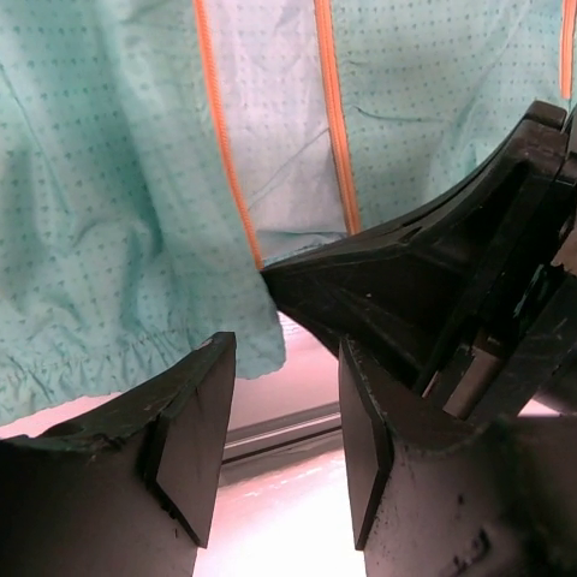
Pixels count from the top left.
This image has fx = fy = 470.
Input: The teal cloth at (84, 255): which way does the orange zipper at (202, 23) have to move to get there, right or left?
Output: left
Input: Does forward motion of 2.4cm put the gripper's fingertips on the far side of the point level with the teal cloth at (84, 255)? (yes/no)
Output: no
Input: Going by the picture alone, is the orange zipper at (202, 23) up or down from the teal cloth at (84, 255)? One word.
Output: up
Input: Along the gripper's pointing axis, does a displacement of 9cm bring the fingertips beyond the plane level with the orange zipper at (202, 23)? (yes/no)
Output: no
